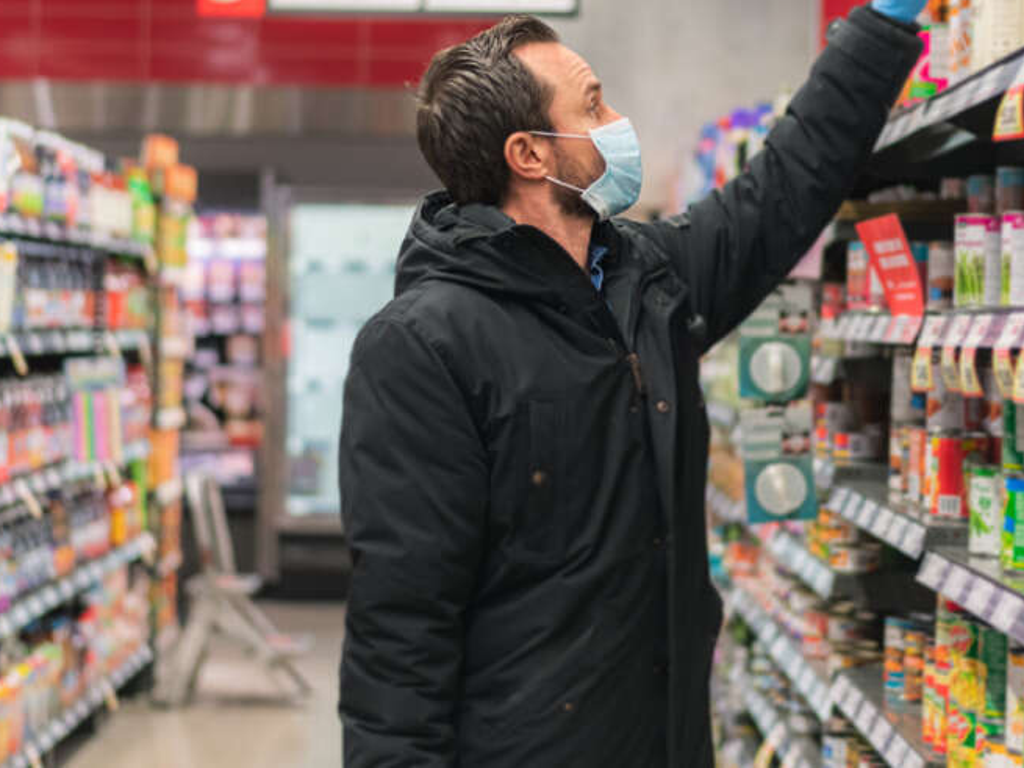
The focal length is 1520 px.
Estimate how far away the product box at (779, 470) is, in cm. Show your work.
Opposite edges: (774, 405), (782, 521)
Physical size ≈ 27.2 cm
Size in pixels = √((782 - 774)² + (521 - 405)²) = 116 px
Depth = focal length · physical size / size in pixels = 1520 · 27.2 / 116 = 356.4 cm
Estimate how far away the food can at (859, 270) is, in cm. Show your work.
Opposite edges: (857, 240), (857, 309)
Physical size ≈ 16.1 cm
Size in pixels = 309 - 240 = 69 px
Depth = focal length · physical size / size in pixels = 1520 · 16.1 / 69 = 354.7 cm
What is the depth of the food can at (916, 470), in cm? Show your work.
Opposite edges: (915, 425), (913, 505)
Physical size ≈ 16.3 cm
Size in pixels = √((915 - 913)² + (505 - 425)²) = 80 px
Depth = focal length · physical size / size in pixels = 1520 · 16.3 / 80 = 309.7 cm
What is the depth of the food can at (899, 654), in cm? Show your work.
Opposite edges: (904, 617), (900, 703)
Physical size ≈ 18.6 cm
Size in pixels = √((904 - 900)² + (703 - 617)²) = 86 px
Depth = focal length · physical size / size in pixels = 1520 · 18.6 / 86 = 328.7 cm
